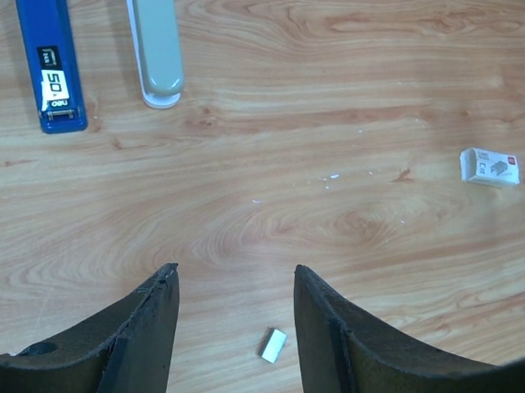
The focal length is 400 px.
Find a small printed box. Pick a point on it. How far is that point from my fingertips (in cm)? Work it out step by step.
Where the fingertips would meet: at (235, 271), depth ≈ 14.9 cm
Small printed box: at (488, 167), depth ≈ 38.5 cm
Forward = object depth - fingertip depth = 38.5 - 14.9 = 23.6 cm
Right of the fingertips ≈ 24.4 cm
Down from the fingertips ≈ -7.3 cm
Straight-line distance = sqrt(forward^2 + right^2 + down^2) = sqrt(23.6^2 + 24.4^2 + (-7.3)^2) = 34.7 cm
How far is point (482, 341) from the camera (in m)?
0.37
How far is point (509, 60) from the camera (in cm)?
44.6
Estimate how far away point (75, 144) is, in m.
0.29
